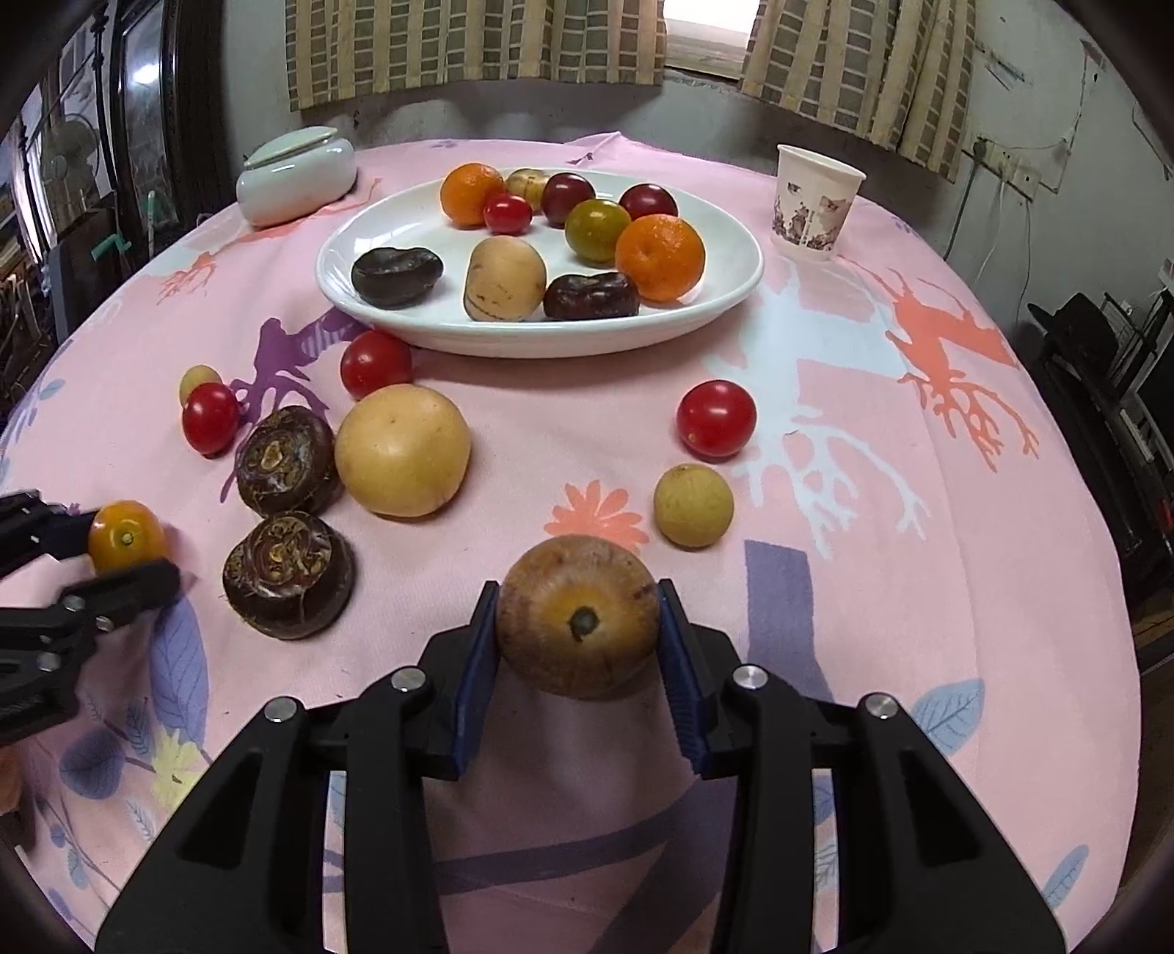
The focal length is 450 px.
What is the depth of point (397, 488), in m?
0.128
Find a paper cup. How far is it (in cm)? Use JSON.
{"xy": [817, 190], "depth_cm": 24.4}
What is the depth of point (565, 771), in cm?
9.9
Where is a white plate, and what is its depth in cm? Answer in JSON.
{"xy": [405, 220], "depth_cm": 26.5}
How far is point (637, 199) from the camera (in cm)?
24.3
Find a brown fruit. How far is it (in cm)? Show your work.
Position in the image: (577, 604)
Endpoints: (497, 601), (658, 631)
Apparent span = sqrt((658 - 497)^2 + (631 - 601)^2) = 164 px
Real span: about 4.0 cm
Distance = focal length * real span / apparent span = 450 * 4.0 / 164 = 11.0 cm
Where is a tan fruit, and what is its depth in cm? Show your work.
Position in the image: (695, 498)
Endpoints: (694, 464), (694, 548)
Apparent span = 548 - 464 = 84 px
Real span: about 2.6 cm
Distance = focal length * real span / apparent span = 450 * 2.6 / 84 = 13.9 cm
